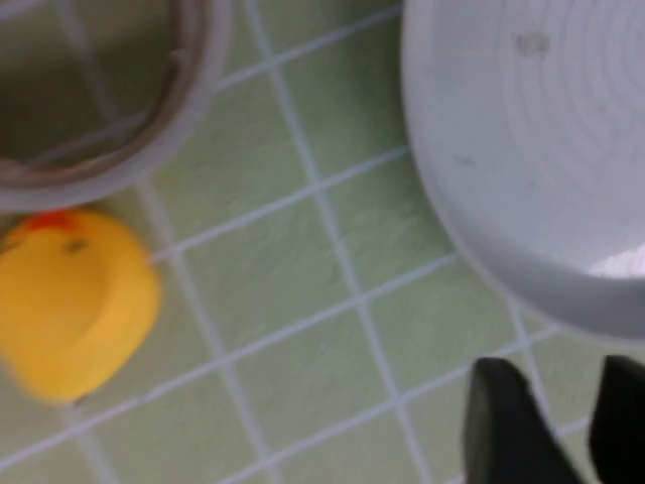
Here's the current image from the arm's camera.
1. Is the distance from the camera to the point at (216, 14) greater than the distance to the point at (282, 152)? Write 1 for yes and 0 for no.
0
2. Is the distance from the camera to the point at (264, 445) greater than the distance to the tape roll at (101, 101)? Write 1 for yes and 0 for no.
1
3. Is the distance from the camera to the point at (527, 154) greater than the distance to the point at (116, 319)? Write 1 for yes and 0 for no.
1
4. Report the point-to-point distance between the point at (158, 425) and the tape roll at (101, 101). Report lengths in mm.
105 mm
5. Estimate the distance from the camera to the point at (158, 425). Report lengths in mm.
203 mm
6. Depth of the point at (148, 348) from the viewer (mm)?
198 mm
